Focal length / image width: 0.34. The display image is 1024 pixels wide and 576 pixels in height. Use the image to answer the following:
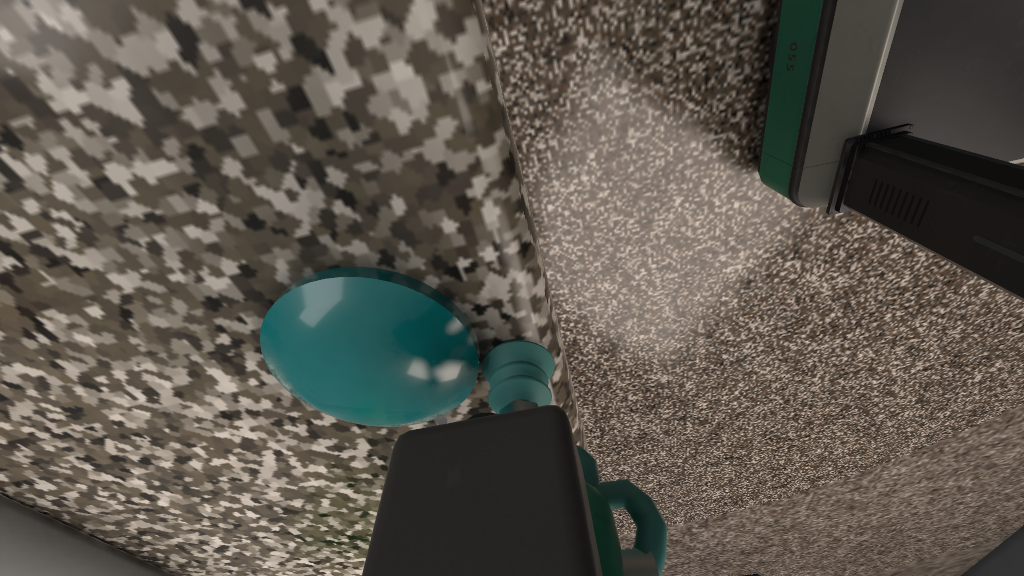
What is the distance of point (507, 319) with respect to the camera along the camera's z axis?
11.5 centimetres

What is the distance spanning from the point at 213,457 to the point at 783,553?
3245 millimetres

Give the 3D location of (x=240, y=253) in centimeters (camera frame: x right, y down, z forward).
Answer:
(-7.2, -0.9, 9.9)

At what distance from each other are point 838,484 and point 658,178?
6.499 ft

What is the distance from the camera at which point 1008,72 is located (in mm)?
575

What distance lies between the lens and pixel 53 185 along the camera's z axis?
0.09 meters

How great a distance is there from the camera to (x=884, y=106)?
59.8 centimetres

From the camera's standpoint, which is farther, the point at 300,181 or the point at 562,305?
the point at 562,305

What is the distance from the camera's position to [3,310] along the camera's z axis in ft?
0.35

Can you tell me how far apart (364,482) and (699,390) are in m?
1.47

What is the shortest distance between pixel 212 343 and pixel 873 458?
8.124ft

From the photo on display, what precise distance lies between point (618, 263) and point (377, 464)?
972 mm

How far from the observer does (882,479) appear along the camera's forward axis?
181.9cm

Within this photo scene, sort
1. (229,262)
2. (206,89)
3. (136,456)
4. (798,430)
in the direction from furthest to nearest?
(798,430) > (136,456) > (229,262) > (206,89)

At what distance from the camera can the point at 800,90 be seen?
676mm

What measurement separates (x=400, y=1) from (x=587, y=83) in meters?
0.83

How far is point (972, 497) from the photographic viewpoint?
6.431 ft

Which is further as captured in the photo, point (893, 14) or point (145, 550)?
point (893, 14)

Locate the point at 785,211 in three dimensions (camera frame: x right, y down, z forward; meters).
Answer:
(0.714, -0.200, 0.975)

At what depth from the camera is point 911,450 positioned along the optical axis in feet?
5.49

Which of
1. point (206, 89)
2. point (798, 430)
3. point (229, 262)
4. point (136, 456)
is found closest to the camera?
point (206, 89)

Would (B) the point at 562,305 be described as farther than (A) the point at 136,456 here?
Yes

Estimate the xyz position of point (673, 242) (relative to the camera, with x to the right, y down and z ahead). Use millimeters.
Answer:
(440, -124, 1018)
